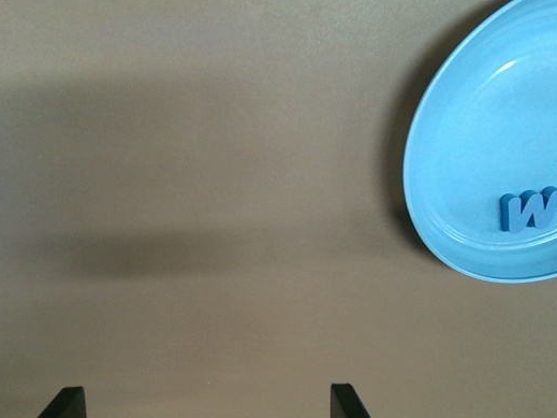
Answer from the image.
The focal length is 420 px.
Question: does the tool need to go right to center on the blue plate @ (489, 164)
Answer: Yes.

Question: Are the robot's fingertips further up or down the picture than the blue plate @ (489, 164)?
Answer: Down.

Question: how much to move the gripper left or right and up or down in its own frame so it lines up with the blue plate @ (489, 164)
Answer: Right 18.8 cm, up 9.7 cm.

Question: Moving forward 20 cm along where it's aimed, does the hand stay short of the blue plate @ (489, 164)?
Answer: No.

